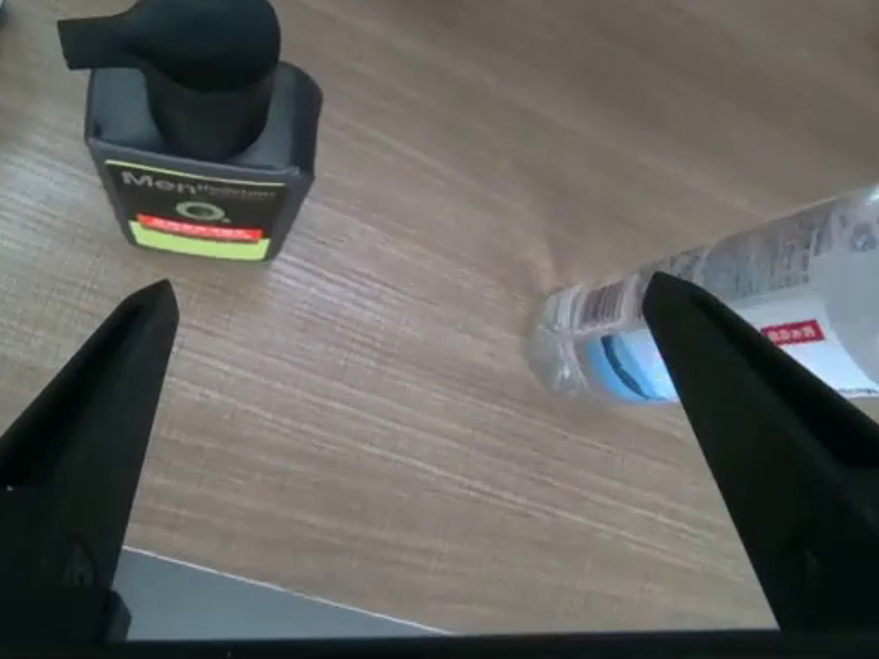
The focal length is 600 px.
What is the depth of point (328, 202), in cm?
27.7
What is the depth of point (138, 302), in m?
0.106
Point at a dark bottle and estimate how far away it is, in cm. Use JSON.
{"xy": [202, 108], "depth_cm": 13.9}
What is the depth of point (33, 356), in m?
0.235
